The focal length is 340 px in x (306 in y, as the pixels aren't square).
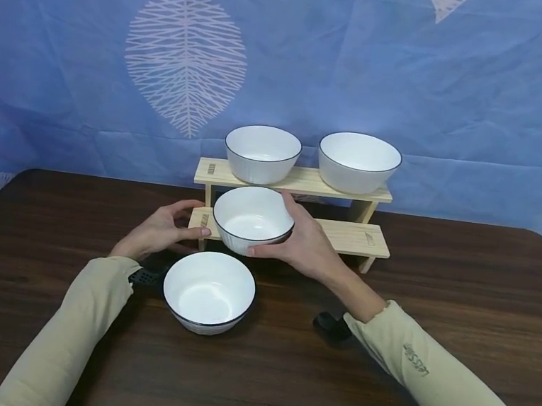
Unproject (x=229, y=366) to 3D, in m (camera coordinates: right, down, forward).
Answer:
(-0.050, 0.216, 0.408)

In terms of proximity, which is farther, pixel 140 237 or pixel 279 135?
pixel 279 135

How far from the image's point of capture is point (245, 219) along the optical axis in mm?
487

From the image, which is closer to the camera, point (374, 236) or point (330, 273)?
point (330, 273)

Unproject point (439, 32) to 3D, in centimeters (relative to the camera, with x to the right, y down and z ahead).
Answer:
(19.8, -22.4, 42.2)

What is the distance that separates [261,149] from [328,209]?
0.738 ft

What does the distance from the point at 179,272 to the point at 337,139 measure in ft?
1.033

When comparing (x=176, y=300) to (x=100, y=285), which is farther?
(x=176, y=300)

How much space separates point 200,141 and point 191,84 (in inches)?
4.46

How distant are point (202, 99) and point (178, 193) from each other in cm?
23.1

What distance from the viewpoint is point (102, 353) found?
398mm

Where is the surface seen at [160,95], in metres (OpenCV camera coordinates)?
(-0.161, -0.175, 0.473)

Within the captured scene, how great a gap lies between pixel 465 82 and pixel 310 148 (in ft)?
0.730

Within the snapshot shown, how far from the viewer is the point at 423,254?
0.665 m

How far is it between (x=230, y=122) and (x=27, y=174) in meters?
0.429

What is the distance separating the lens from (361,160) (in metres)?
0.494

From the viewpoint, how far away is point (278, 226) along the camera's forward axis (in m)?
0.525

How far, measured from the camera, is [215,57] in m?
0.440

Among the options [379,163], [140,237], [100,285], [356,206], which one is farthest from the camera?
[356,206]

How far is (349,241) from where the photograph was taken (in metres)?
0.520

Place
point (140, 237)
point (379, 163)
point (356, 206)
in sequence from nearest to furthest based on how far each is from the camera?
point (140, 237) → point (379, 163) → point (356, 206)

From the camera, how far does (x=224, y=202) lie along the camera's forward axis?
0.466 meters

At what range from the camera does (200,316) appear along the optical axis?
44.2 centimetres
